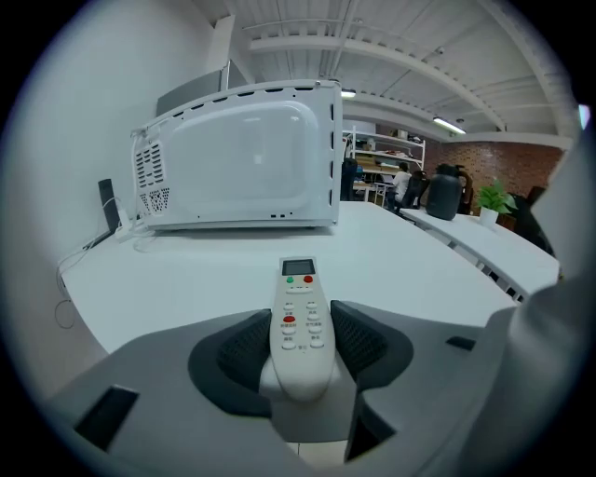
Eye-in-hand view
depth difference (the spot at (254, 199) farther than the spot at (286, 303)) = 0.121 m
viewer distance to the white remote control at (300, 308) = 0.095 m
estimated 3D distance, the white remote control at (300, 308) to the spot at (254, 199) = 0.183 m
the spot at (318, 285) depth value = 0.109 m
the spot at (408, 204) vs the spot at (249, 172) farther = The spot at (408, 204)
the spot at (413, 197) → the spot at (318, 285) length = 3.024 m
